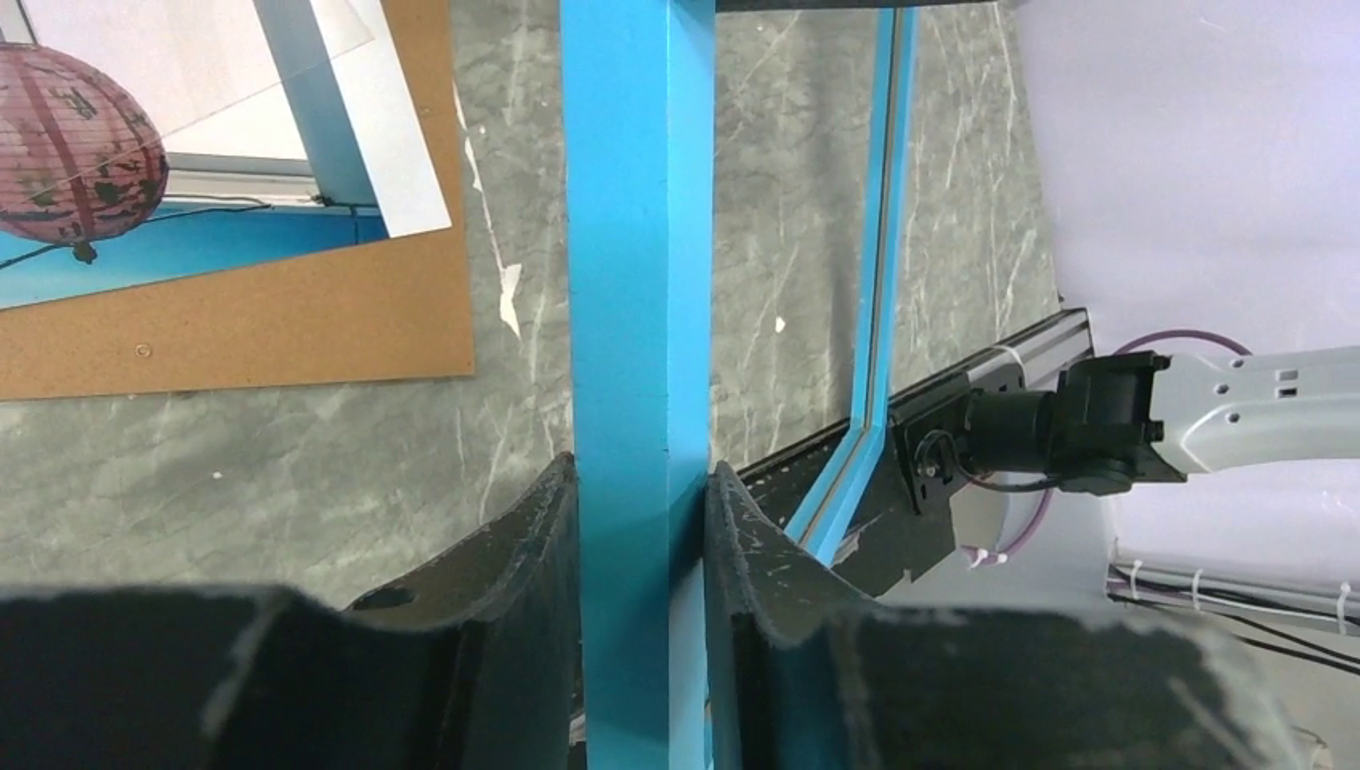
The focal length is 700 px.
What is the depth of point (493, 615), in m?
0.066
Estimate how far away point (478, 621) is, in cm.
6.3
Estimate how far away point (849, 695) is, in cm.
3.2
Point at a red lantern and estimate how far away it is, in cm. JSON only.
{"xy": [82, 151], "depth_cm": 21.3}
